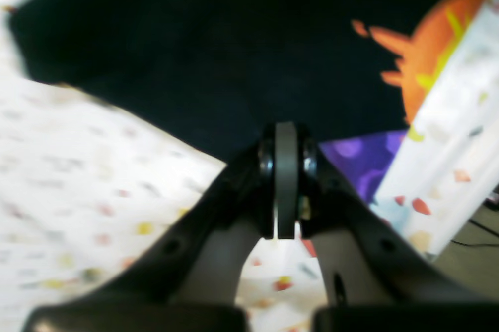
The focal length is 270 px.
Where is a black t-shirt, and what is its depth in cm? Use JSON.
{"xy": [218, 70], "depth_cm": 17.7}
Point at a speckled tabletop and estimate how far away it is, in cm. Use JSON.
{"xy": [482, 119], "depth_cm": 15.1}
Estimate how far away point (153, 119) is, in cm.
18.3
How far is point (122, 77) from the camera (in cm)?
18.1
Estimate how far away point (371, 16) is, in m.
0.16
